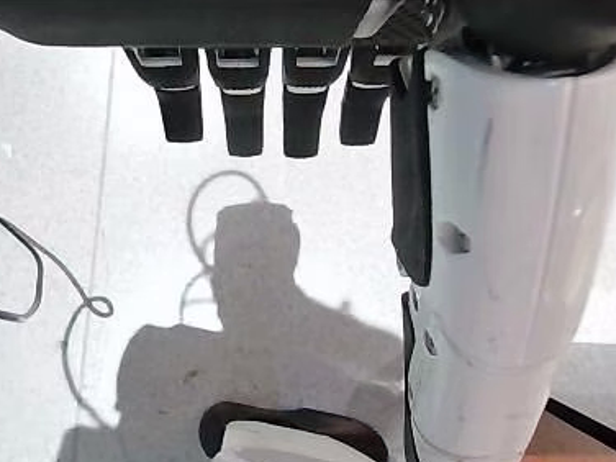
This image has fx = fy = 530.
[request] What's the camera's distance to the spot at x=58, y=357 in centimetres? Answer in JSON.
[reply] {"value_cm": 52.5}
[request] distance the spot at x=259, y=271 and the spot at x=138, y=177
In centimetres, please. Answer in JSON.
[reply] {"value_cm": 16.8}
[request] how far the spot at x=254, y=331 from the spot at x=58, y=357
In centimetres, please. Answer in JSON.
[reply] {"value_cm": 19.6}
